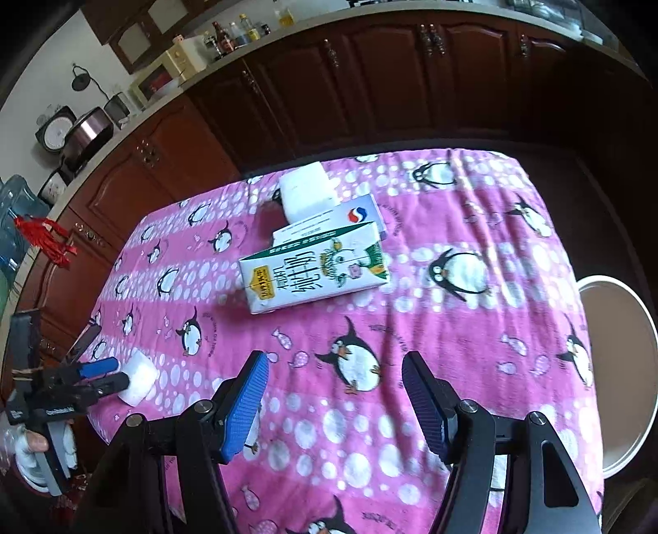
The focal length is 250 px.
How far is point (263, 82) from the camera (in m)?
0.851
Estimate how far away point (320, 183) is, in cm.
26.3
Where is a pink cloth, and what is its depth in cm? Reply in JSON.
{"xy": [506, 344], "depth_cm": 14.7}
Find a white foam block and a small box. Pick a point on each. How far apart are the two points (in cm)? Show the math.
White foam block: pixel (140, 369), depth ~ 22.4 cm
Small box: pixel (341, 260), depth ~ 18.7 cm
Offset across the image ~ 25.6 cm
Depth offset = 22.4 - 18.7 = 3.7 cm
Total distance = sqrt(offset across the image**2 + depth offset**2) = sqrt(25.6**2 + 3.7**2) = 25.9 cm
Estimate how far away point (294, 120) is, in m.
1.040
